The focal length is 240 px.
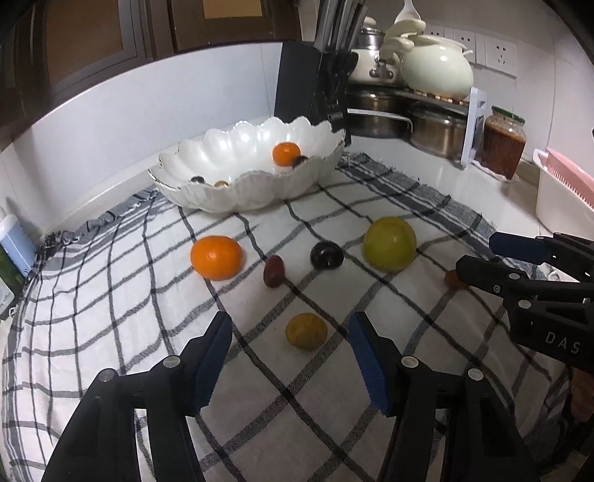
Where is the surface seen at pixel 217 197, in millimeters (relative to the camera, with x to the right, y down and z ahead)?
(-81, -46, 235)

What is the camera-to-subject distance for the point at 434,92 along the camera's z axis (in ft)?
1.10

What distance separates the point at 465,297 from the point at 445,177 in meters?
0.27

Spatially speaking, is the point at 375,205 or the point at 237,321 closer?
the point at 237,321

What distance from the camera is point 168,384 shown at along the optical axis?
58mm

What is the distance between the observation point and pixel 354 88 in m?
0.45

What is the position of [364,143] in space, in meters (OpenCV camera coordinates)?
(0.148, -0.213, 0.477)

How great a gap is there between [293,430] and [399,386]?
0.291 ft

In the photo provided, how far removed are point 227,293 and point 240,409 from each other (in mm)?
100

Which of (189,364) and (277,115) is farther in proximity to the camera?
(277,115)

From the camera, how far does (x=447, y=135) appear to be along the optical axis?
1.260ft

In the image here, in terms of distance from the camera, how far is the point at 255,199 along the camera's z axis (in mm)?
251

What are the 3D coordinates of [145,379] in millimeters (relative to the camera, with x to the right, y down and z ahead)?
(-50, 45, 57)

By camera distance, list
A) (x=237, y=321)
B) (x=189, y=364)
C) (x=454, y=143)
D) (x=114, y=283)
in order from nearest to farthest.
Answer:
(x=189, y=364) → (x=237, y=321) → (x=114, y=283) → (x=454, y=143)

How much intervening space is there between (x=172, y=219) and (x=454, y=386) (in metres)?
0.34

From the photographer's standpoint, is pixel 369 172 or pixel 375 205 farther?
pixel 369 172

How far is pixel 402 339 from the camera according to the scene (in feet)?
0.50

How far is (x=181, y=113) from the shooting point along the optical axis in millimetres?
387

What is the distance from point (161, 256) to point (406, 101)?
0.55 meters

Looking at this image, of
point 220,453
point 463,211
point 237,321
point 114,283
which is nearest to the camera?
point 220,453

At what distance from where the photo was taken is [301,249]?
23.3cm

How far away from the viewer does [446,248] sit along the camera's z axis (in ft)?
0.71

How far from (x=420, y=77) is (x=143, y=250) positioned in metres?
0.54
